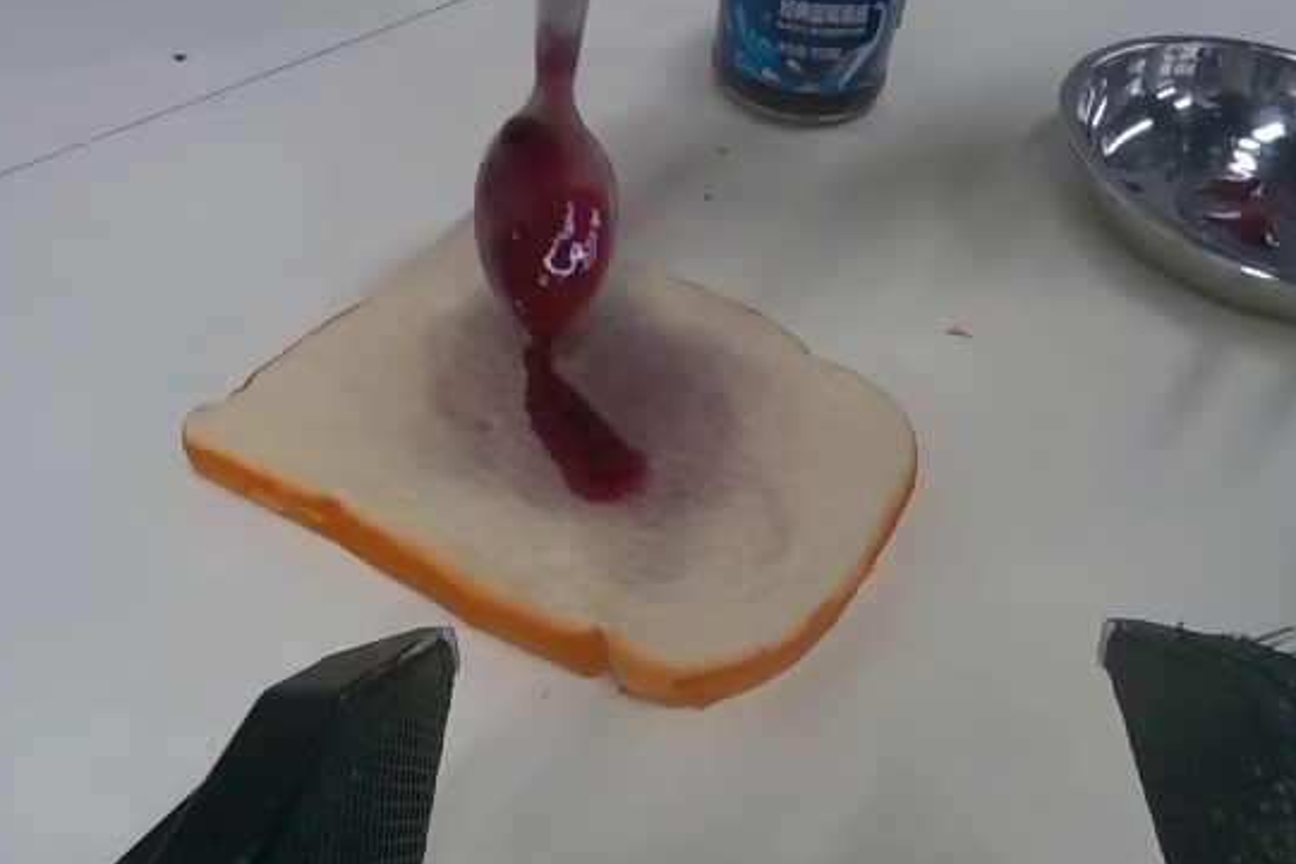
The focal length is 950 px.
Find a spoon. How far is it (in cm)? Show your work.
Position in the image: (547, 204)
Edges: (480, 171), (612, 171)
Span in pixels = 612 - 480 = 132 px
Actual span ≈ 2.5 cm
Distance = focal length × actual span / span in pixels = 950 × 2.5 / 132 = 18.0 cm
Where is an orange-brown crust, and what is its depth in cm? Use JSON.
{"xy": [585, 649], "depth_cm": 17.6}
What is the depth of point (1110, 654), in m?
0.103
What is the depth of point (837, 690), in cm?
18.5
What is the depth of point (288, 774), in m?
0.067
